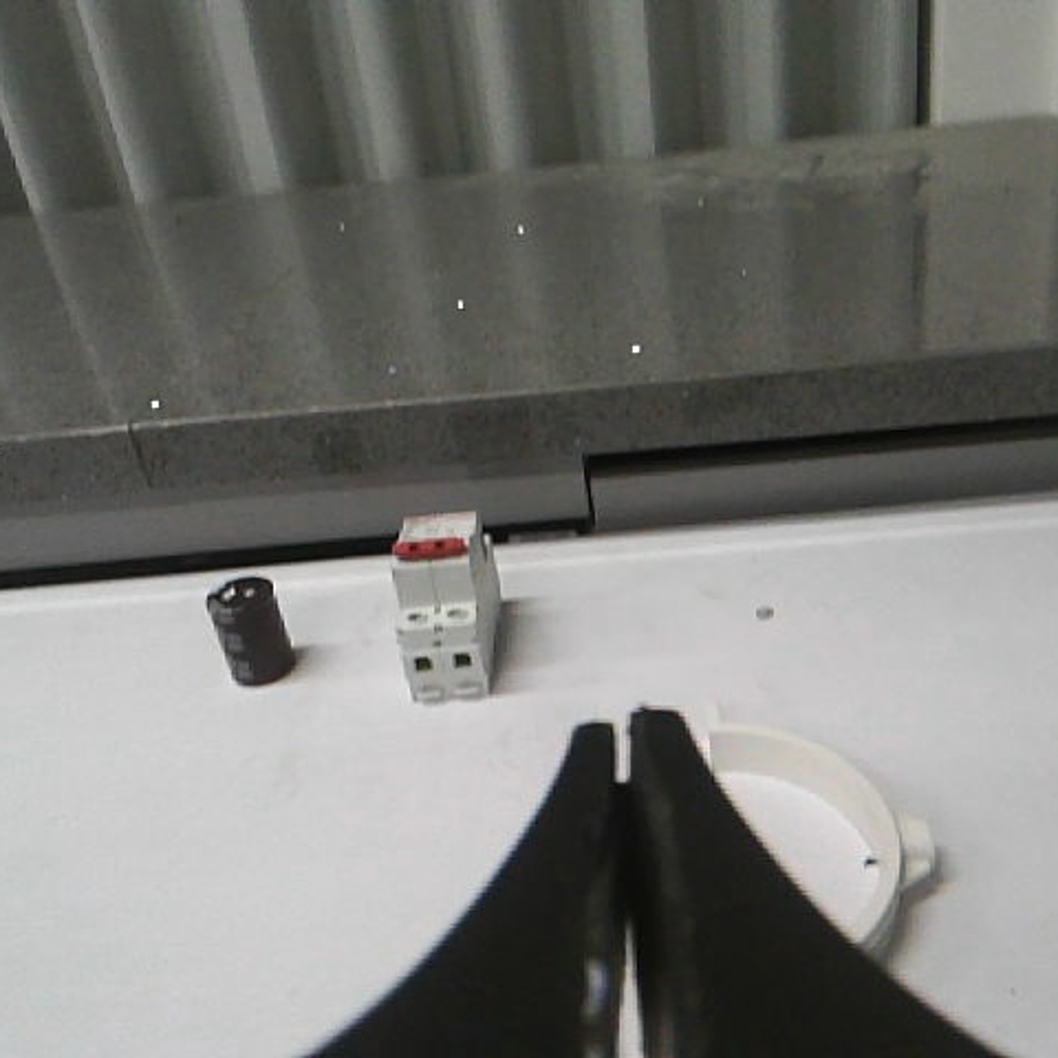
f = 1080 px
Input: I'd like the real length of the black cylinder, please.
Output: Roughly 5.1 cm.
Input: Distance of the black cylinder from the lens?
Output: Maybe 49.7 cm.
